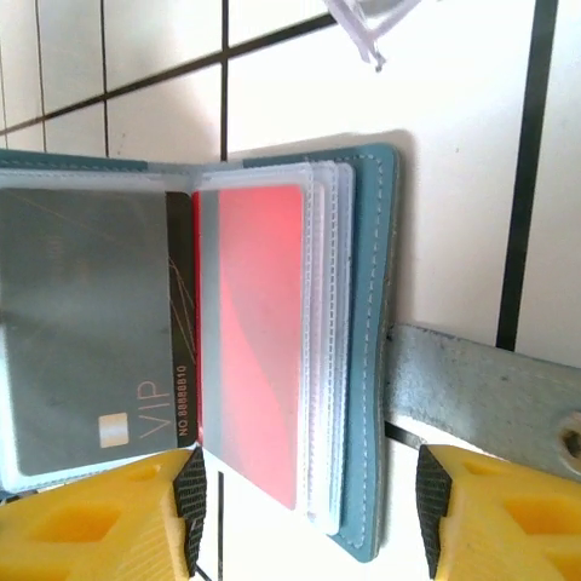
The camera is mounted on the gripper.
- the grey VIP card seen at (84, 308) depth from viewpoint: 14.6 cm.
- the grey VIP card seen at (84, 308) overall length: 8.6 cm.
